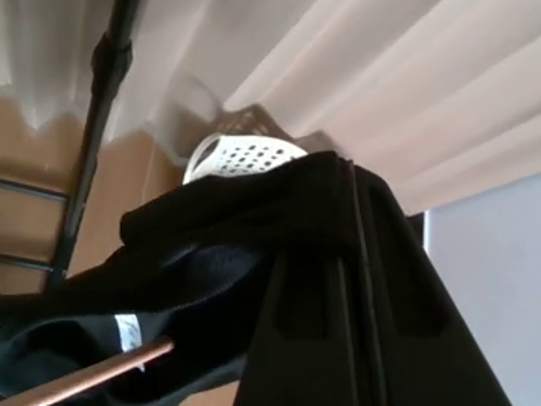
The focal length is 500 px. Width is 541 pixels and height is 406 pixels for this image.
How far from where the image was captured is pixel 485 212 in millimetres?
1194

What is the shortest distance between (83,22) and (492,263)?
3.358 feet

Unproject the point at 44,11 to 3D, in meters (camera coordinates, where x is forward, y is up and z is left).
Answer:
(0.898, 0.341, 0.400)

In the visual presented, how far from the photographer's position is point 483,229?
118.9 centimetres

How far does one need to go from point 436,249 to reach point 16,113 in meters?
1.10

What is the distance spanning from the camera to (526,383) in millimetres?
1001

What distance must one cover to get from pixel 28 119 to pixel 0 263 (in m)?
0.32

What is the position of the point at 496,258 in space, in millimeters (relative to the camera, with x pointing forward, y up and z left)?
(1136, -133, -539)

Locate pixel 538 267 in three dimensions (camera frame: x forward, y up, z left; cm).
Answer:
(102.6, -14.1, -58.4)

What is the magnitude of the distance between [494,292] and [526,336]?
0.13 metres

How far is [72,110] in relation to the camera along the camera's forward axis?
1.18 meters

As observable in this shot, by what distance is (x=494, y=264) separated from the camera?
1.13m

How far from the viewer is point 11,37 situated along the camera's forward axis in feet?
3.25

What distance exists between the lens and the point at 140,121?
4.140 ft

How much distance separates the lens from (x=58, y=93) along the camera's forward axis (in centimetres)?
117.4

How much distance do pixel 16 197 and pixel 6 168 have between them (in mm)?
66

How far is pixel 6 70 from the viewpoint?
1131 mm
